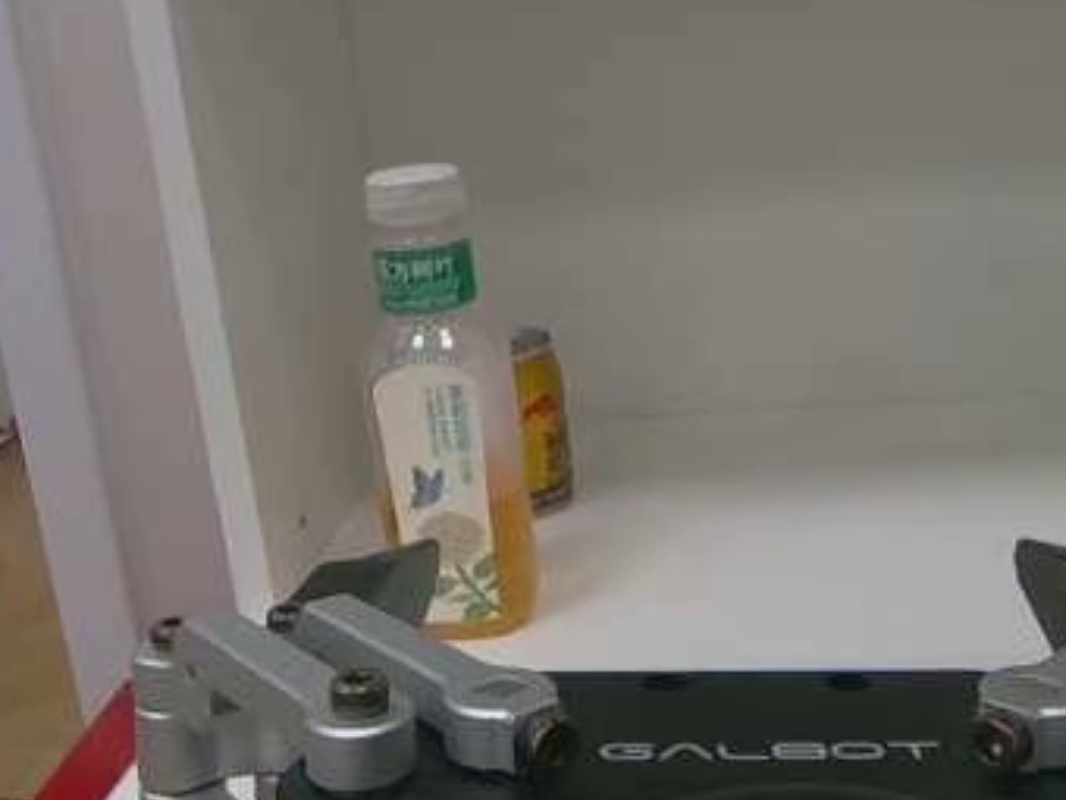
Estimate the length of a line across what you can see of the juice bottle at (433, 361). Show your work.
True size ≈ 20.4 cm
Opposite edges: (405, 169), (475, 637)
Size in pixels = √((475 - 405)² + (637 - 169)²) = 473 px
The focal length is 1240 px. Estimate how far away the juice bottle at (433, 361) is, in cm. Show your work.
Distance = focal length × true size / size in pixels = 1240 × 20.4 / 473 = 53.5 cm
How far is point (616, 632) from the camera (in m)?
0.537
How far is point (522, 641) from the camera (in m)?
0.533
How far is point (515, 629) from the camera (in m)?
0.544
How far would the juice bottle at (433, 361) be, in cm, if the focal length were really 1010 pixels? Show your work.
Distance = focal length × true size / size in pixels = 1010 × 20.4 / 473 = 43.6 cm
